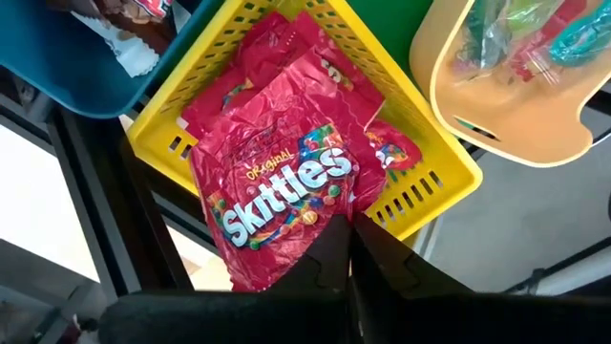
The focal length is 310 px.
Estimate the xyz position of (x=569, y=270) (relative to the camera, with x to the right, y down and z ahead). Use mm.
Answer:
(1267, 464, 1484)

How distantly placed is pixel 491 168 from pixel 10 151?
1347 mm

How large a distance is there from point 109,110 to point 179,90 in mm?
37

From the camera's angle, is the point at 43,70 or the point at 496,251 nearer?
the point at 43,70

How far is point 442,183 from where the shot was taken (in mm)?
188

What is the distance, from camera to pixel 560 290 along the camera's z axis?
149.9cm

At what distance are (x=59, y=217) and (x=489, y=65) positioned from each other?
1.067ft

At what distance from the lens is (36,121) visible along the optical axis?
0.564 ft

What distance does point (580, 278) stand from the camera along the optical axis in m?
1.46

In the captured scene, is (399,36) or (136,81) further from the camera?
(399,36)

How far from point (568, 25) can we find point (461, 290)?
18.5 centimetres

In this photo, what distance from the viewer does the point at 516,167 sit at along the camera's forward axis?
3.947 ft

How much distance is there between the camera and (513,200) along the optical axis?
129.1cm

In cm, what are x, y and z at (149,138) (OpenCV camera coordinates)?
(-8.9, -2.1, 17.3)

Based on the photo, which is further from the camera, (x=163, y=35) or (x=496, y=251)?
(x=496, y=251)

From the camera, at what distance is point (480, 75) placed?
18.7 cm

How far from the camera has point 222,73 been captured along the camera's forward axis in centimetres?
18.2

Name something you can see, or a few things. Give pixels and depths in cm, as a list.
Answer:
- yellow basket (434, 182): 19.1 cm
